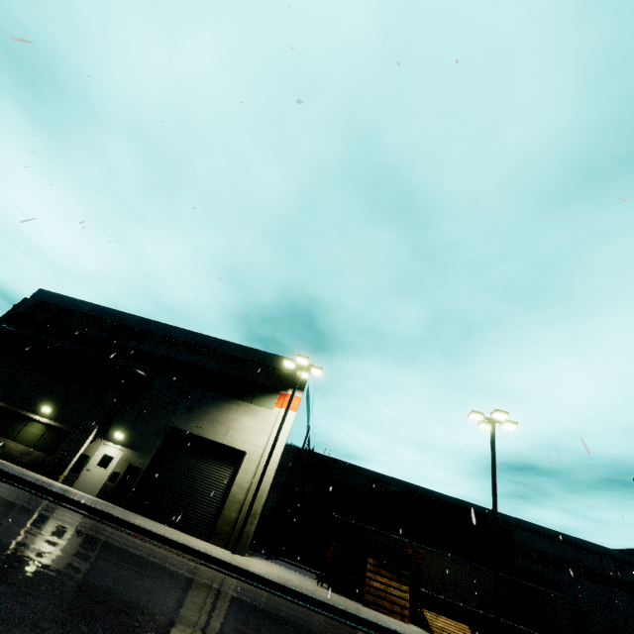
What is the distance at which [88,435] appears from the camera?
61.2 feet

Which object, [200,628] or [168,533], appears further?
[168,533]

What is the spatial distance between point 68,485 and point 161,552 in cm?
1198

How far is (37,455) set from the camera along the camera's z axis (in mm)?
18172

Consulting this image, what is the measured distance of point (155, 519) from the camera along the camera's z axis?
16609 mm

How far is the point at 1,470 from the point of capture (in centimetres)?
1185

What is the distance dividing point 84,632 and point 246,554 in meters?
15.0

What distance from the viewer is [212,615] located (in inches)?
206

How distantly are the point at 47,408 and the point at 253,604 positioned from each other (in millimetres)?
19707

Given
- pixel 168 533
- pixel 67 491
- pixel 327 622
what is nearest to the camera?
pixel 327 622

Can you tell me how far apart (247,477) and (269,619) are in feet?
38.9

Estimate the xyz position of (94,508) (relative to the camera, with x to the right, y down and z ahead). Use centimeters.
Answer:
(-782, 674, 1114)

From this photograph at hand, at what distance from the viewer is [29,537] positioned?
5.65m

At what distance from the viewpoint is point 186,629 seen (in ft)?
13.8

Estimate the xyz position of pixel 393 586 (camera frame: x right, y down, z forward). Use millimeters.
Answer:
(3411, 11995, 14086)

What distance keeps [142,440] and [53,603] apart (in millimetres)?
17483

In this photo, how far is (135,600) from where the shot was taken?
4.53 metres

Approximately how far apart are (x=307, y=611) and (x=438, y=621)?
8.18 m

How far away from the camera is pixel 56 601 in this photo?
11.6 ft

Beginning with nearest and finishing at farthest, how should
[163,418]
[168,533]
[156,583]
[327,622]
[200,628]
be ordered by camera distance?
[200,628] → [156,583] → [327,622] → [168,533] → [163,418]

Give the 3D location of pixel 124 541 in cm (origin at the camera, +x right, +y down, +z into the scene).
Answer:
(-540, 629, 888)

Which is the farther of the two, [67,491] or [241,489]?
[241,489]
